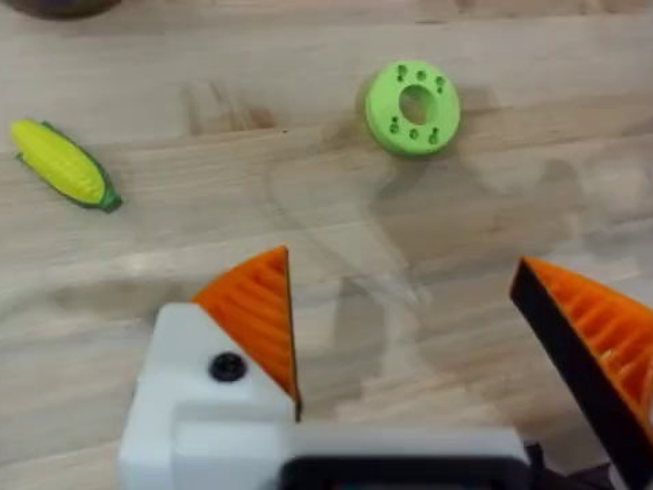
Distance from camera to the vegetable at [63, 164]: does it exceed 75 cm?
no
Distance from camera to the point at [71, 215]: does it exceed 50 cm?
no
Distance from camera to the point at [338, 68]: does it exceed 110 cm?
no
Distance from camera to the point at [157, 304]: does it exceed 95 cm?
no
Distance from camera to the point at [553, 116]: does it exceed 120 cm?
no
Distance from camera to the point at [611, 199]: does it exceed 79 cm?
no
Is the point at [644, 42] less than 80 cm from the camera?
yes
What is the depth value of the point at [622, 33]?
About 57.3 cm from the camera.
